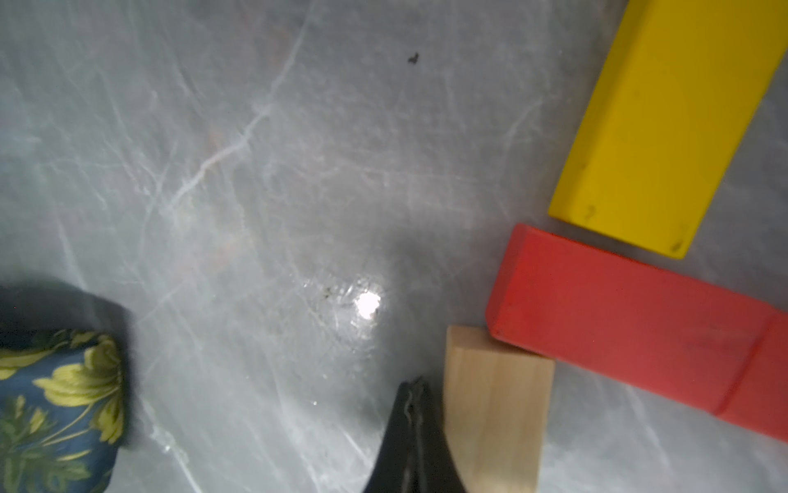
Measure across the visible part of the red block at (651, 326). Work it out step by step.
Real span: about 2.9 cm
Edge pixels: (632, 384), (670, 271)
Apparent span = sqrt((670 - 632)^2 + (384 - 271)^2) = 119 px
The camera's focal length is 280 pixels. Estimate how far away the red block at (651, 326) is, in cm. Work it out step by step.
Depth = focal length * real span / apparent span = 280 * 2.9 / 119 = 6.8 cm
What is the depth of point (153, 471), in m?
0.116
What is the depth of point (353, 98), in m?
0.085
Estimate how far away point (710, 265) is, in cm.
8.0
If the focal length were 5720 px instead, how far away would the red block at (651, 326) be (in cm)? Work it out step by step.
Depth = focal length * real span / apparent span = 5720 * 2.9 / 119 = 139.4 cm
